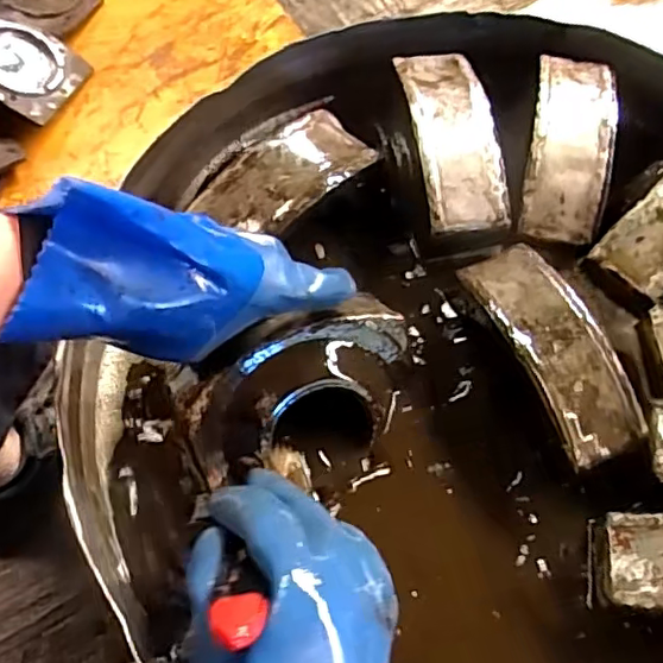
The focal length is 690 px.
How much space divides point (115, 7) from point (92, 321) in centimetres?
85.1

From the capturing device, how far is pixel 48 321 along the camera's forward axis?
1.129 ft

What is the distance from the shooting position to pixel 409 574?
0.437 meters

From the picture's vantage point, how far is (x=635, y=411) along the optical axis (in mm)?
443

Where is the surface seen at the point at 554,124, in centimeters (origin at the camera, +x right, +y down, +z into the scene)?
(16.3, -15.1, 50.4)

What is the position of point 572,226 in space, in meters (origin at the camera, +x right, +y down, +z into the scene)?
(0.173, -0.076, 0.497)

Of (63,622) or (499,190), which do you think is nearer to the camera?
(499,190)

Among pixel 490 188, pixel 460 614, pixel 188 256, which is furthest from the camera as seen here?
pixel 490 188

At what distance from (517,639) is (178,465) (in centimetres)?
24.1

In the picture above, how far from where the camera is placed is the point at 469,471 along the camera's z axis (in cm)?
46.2

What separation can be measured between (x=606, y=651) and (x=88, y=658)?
0.487 m

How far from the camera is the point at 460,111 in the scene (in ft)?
1.639

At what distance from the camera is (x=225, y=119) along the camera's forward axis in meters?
0.527

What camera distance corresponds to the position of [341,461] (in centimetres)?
46.6

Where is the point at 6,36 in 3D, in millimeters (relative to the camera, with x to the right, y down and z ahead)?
(-431, -392, 916)

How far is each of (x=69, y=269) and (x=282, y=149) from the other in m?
0.194

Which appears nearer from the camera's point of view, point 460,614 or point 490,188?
point 460,614

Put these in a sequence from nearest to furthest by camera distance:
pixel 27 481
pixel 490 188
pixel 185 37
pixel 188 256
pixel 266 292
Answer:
1. pixel 188 256
2. pixel 266 292
3. pixel 490 188
4. pixel 27 481
5. pixel 185 37

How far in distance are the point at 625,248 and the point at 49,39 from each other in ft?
2.762

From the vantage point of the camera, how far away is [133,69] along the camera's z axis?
3.189 ft

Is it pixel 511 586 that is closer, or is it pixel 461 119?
pixel 511 586

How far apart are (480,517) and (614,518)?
82mm

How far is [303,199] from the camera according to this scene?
463 mm
